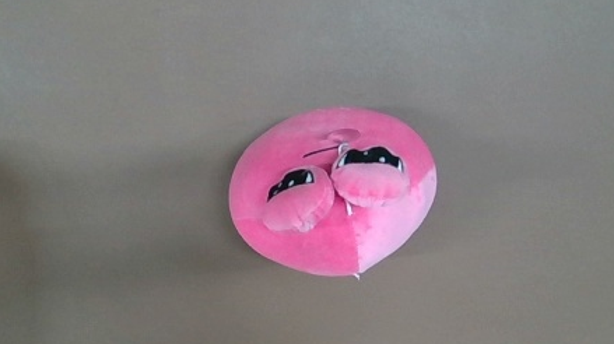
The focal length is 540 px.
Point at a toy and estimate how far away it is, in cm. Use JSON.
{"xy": [333, 188], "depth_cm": 40.9}
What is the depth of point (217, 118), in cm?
56.0
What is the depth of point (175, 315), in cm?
60.3
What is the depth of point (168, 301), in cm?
60.0
